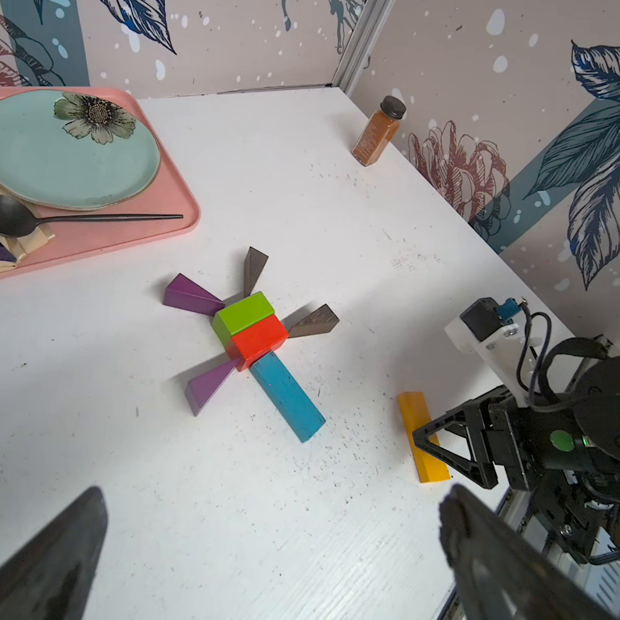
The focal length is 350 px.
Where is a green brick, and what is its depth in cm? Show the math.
Pixel: (232, 319)
Edge pixels: (216, 333), (265, 298)
Span in pixels = √((265 - 216)² + (333 - 298)²) = 60 px
True span ≈ 6.5 cm
Depth = focal length · true span / span in pixels = 350 · 6.5 / 60 = 37.9 cm
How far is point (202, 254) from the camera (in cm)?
43.3
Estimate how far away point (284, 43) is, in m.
0.678
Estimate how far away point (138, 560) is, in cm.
26.5
